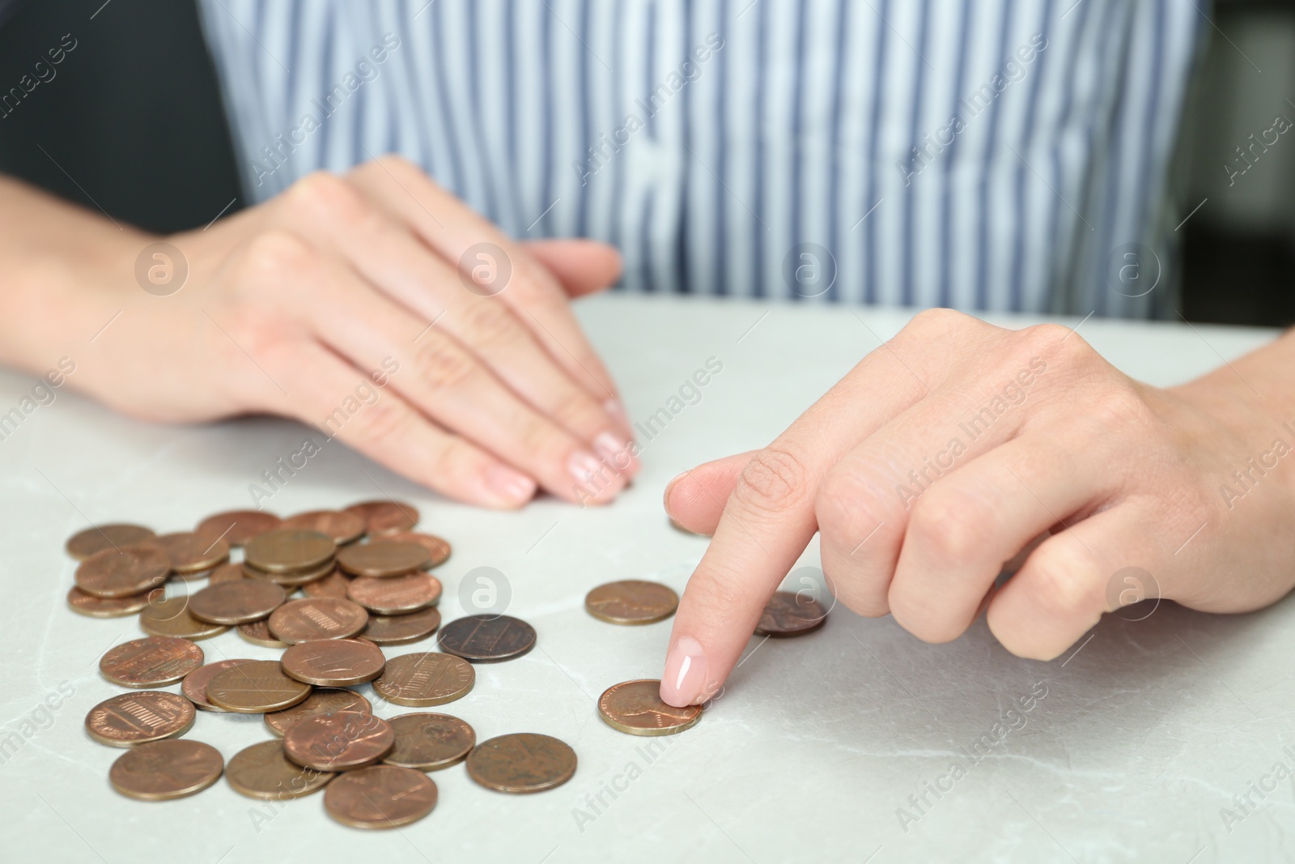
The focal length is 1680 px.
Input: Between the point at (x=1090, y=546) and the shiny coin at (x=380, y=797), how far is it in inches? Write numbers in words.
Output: Five inches.
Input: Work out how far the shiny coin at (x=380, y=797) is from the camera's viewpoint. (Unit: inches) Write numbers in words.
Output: Eleven inches.
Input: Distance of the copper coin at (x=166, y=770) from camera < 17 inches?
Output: Yes.
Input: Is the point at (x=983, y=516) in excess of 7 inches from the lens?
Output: Yes.
